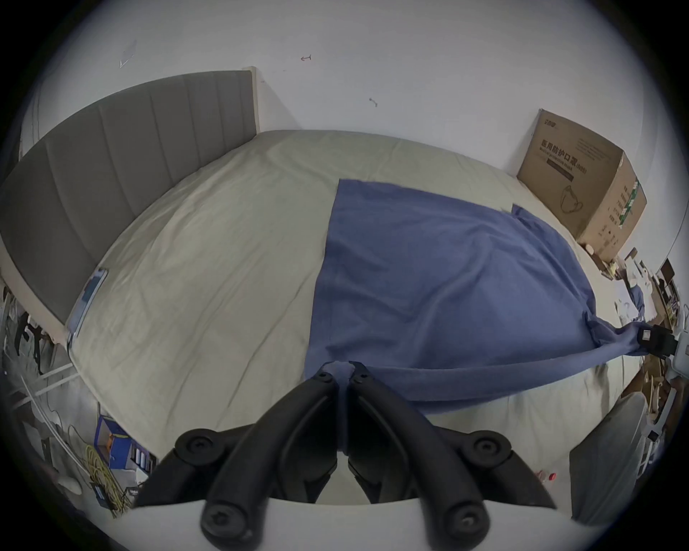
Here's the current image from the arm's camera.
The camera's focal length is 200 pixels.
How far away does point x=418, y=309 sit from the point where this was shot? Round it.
0.22 m.
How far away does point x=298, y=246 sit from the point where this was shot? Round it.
0.28 m.
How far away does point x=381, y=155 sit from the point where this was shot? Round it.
0.58 m.
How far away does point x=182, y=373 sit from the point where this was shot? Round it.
0.15 m.
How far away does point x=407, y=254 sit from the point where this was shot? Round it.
0.28 m.
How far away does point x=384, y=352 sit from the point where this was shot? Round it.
0.18 m.
